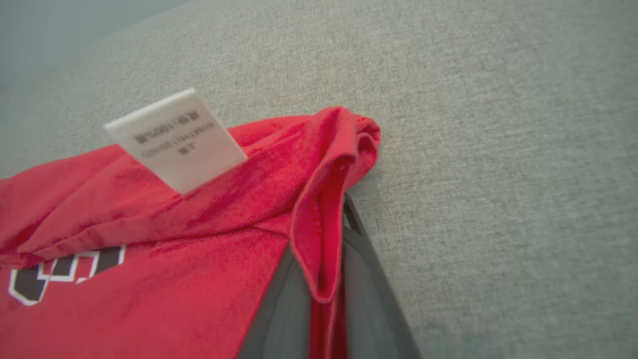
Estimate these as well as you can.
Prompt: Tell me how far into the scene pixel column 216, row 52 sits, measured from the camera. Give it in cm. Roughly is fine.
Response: approximately 19cm

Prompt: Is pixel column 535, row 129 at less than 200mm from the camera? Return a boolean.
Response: true

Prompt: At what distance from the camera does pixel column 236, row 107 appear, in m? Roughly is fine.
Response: approximately 0.15m

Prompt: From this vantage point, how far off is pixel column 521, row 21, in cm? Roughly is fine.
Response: approximately 13cm

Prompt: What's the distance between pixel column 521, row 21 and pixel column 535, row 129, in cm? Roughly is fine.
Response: approximately 7cm

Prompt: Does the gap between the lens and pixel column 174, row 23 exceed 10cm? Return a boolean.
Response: true

